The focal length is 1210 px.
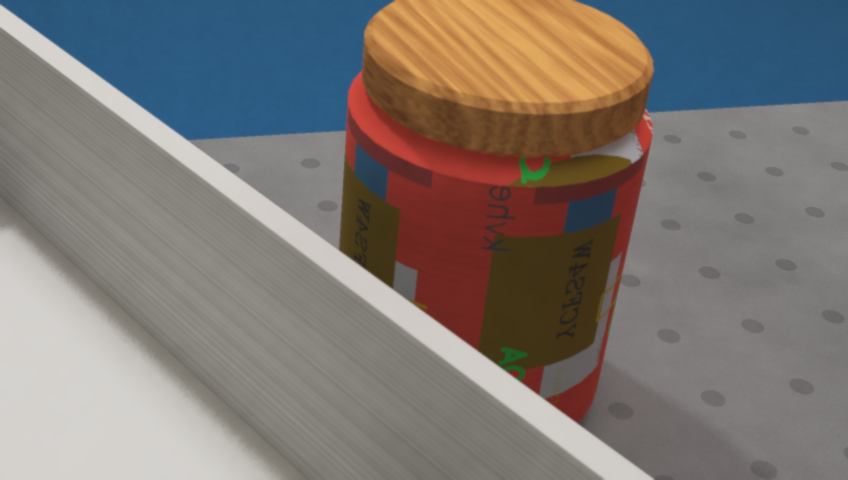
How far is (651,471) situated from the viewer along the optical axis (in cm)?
34.8

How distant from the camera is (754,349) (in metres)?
0.401

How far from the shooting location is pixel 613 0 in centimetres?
258.1

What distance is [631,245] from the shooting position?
1.468ft

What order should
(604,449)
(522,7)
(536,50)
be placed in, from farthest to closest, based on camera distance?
1. (522,7)
2. (536,50)
3. (604,449)

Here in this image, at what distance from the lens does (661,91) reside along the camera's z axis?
7.308ft

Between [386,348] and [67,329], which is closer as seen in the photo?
[386,348]

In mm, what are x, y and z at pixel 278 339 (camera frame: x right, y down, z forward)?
(-38, 26, 315)

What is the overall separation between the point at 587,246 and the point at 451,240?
3.6cm

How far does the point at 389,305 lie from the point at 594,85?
0.244 feet

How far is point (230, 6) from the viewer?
237.5cm

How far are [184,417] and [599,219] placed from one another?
0.434ft

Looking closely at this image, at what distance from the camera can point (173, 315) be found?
35.7 centimetres

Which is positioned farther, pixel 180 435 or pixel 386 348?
pixel 180 435

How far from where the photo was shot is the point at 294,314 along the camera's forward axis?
1.001 ft

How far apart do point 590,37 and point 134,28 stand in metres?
2.049

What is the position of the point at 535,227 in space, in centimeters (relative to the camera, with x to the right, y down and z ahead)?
(2.8, -0.3, 29.8)

